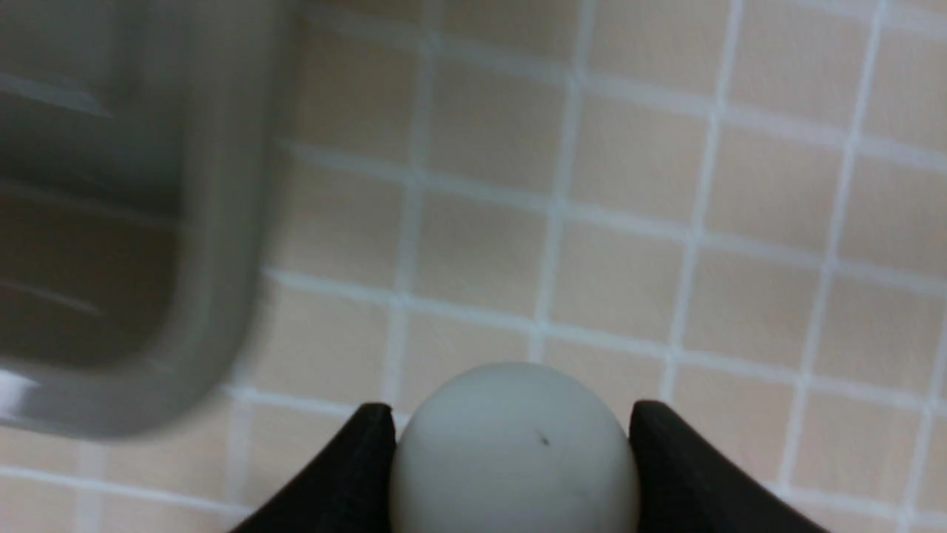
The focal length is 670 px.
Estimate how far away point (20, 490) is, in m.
0.222
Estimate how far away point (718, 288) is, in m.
0.230
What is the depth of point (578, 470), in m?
0.091
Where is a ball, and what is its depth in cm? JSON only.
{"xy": [514, 465], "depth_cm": 9.0}
